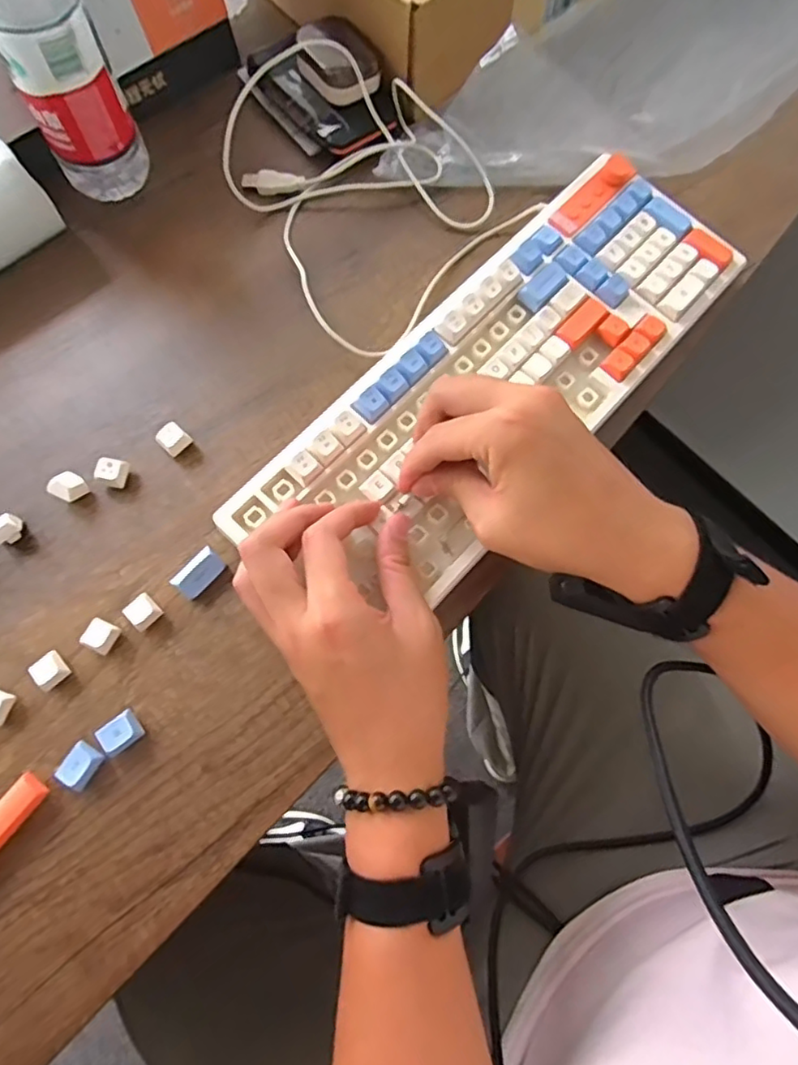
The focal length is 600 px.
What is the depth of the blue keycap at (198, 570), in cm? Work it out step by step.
Edges: (180, 593), (218, 556)
True size ≈ 3.4 cm
Size in the image = sqrt((218 - 180)^2 + (593 - 556)^2) = 53 px
Depth = focal length * true size / size in the image = 600 * 3.4 / 53 = 38.5 cm
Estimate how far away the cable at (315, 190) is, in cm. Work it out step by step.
Edges: (248, 77), (441, 280)
True size ≈ 21.2 cm
Size in the image = sqrt((441 - 248)^2 + (280 - 77)^2) = 280 px
Depth = focal length * true size / size in the image = 600 * 21.2 / 280 = 45.4 cm
